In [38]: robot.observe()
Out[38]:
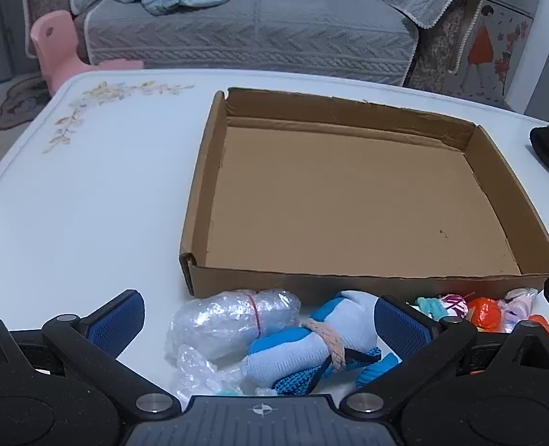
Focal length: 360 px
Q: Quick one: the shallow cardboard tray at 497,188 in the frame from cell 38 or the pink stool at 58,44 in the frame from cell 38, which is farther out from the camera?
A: pink stool
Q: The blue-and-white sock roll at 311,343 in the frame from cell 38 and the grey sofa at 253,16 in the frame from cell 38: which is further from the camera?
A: grey sofa
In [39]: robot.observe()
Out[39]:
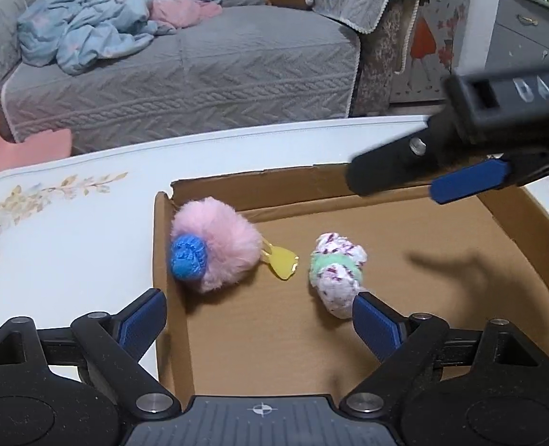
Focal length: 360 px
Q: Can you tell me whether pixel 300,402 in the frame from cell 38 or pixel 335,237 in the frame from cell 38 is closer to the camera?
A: pixel 300,402 in the frame from cell 38
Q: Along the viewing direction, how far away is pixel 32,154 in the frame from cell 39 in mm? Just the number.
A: 823
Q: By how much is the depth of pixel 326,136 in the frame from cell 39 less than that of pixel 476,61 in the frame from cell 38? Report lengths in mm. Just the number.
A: 922
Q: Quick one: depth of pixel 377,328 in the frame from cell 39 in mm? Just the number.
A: 120
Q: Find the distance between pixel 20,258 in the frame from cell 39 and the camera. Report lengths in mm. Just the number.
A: 266
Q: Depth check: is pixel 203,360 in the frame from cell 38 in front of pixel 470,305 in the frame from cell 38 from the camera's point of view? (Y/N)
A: Y
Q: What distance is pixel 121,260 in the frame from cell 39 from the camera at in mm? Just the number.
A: 274
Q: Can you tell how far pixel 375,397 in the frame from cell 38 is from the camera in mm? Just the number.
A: 65
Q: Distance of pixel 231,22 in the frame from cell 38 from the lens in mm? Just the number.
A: 1008
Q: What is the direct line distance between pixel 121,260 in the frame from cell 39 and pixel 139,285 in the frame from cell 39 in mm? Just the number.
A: 33
